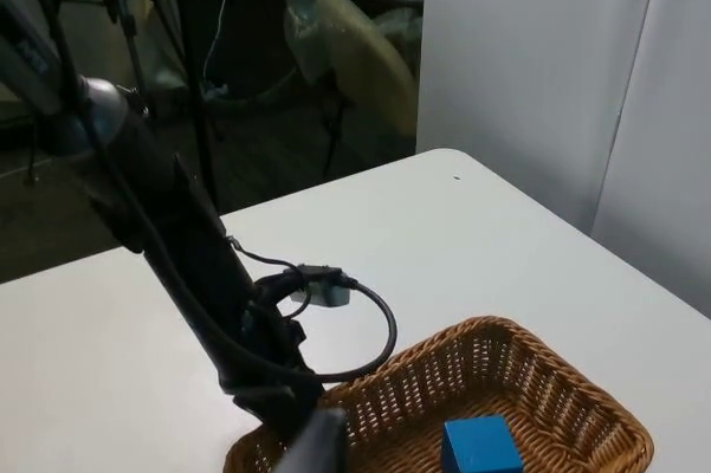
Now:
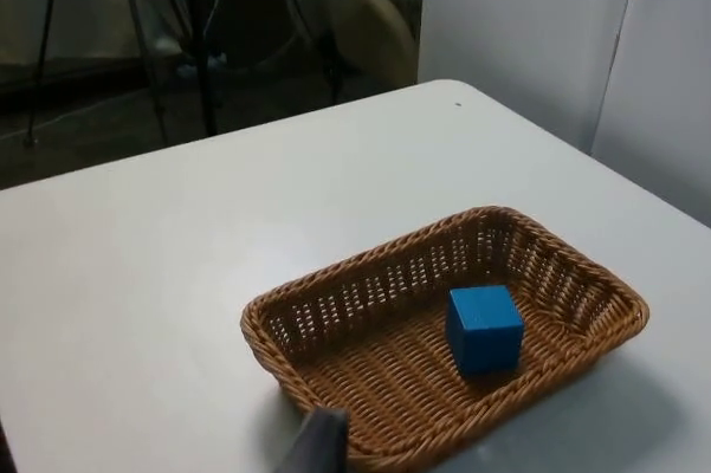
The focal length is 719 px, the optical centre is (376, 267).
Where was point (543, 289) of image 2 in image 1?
[543, 407]
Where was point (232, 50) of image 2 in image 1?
[234, 80]
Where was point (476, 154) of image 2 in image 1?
[473, 237]
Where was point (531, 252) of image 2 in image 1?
[529, 367]
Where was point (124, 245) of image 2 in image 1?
[109, 356]
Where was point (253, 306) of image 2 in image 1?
[237, 451]
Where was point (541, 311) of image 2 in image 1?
[541, 432]
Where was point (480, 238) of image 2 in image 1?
[476, 350]
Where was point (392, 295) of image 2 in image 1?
[385, 417]
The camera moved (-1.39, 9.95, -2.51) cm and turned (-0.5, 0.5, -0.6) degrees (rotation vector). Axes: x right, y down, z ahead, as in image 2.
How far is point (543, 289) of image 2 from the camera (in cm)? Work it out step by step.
Same point in image 1: (543, 407)
Lens distortion: small
Without the rotation = (543, 407) rotated by (0.5, -0.5, 0.6) degrees = (535, 402)
Disparity in y = 402 - 289 = 113 px
Pixels from centre = 402 - 267 = 135 px
Depth = (focal length * move down - pixels from centre * move ahead) / disparity = (719 * 9.95 - 135 * (-2.51)) / 113 = (7154.05 - (-338.85)) / 113 = 7492.9 / 113 = 66.3 cm
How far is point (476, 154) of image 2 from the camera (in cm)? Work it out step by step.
Same point in image 1: (473, 237)
Lens distortion: small
Without the rotation = (473, 237) rotated by (0.5, -0.5, 0.6) degrees = (467, 232)
Disparity in y = 232 - 154 = 78 px
Pixels from centre = 232 - 267 = -35 px
Depth = (focal length * move down - pixels from centre * move ahead) / disparity = (719 * 9.95 - (-35) * (-2.51)) / 78 = (7154.05 - 87.85) / 78 = 7066.2 / 78 = 90.6 cm
